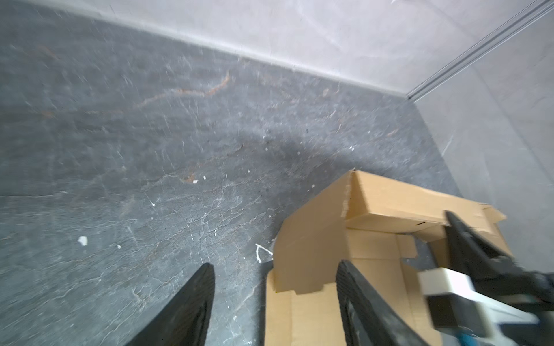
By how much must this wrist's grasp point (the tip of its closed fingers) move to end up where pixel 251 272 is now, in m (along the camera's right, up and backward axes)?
(-0.035, -0.092, -0.180)

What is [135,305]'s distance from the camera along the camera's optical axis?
0.211m

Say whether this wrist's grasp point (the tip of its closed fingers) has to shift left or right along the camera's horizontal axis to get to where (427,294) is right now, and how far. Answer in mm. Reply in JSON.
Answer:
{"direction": "right", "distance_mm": 150}

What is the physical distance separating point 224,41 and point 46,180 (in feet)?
1.199

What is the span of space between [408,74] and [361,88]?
216mm

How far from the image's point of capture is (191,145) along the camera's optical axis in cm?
30.6

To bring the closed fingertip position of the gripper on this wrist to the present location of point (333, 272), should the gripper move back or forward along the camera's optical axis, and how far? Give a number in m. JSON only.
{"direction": "forward", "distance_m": 0.084}

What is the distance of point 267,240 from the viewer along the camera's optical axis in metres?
0.301

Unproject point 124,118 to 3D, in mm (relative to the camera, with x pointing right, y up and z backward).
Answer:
(-218, 61, -277)

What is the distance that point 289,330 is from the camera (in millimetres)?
265

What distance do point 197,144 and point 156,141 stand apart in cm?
5.6

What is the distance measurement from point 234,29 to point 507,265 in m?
0.543

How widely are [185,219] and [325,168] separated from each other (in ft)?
0.919

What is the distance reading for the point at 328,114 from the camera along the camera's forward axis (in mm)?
491

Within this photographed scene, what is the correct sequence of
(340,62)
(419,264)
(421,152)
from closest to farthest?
(419,264), (340,62), (421,152)

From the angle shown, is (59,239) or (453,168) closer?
(59,239)

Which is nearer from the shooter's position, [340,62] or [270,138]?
[270,138]

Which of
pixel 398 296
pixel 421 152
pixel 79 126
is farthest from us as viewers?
pixel 421 152

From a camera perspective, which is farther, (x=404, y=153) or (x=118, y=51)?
(x=404, y=153)

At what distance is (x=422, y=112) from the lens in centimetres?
76.8

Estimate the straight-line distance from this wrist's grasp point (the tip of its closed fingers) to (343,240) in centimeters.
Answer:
10.1

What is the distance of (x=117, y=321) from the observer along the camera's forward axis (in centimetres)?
20.1

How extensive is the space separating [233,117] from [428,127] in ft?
2.533

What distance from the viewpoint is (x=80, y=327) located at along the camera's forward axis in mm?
189

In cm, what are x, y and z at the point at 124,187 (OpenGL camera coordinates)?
(-19.4, -2.8, -24.7)

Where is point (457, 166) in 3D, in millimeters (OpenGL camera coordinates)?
(647, -10, -695)

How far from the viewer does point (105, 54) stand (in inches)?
11.78
